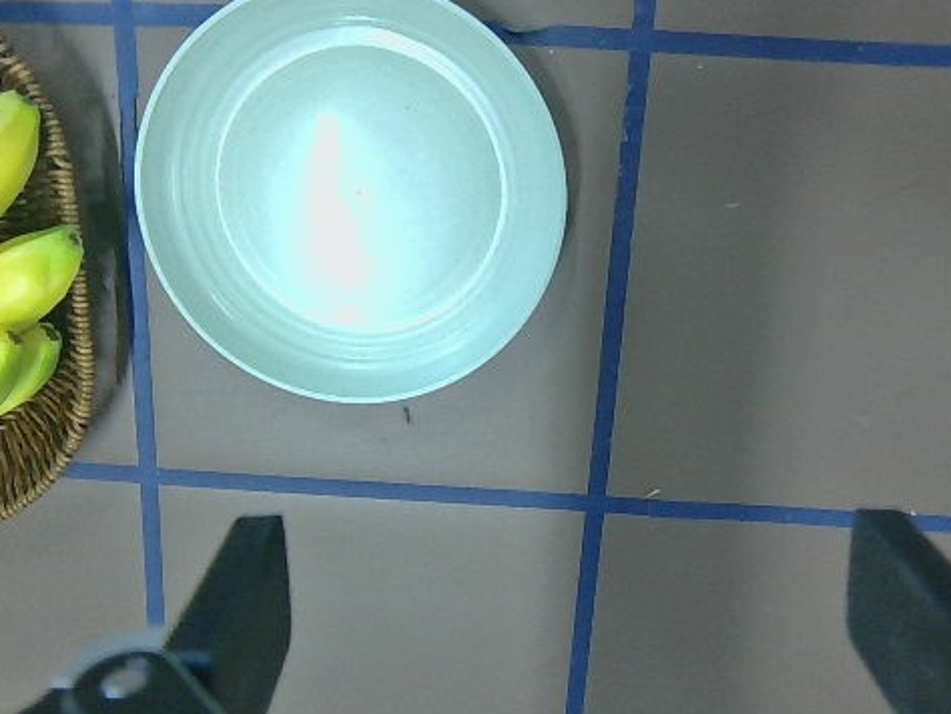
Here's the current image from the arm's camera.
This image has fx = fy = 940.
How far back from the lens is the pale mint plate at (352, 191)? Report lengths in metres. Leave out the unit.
0.447

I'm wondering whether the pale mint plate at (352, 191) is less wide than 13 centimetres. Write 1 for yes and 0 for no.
0

